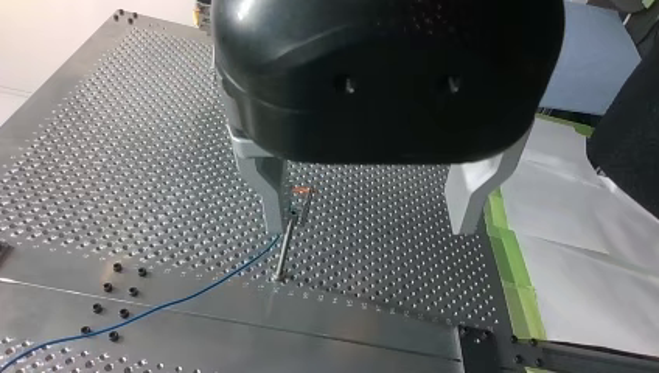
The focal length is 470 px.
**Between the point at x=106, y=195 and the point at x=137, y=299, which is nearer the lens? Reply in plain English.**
The point at x=137, y=299.

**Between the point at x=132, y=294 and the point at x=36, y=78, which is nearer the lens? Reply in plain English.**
The point at x=132, y=294.

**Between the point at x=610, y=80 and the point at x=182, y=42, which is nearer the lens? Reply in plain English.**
The point at x=182, y=42.

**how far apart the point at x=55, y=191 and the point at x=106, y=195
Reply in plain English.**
6.4 centimetres or so.

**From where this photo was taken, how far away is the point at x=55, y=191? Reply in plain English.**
Close to 65.1 centimetres.

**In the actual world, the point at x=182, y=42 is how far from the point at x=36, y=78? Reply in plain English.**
Close to 101.8 centimetres.

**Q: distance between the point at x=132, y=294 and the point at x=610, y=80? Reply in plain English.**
Looks like 124.4 centimetres.

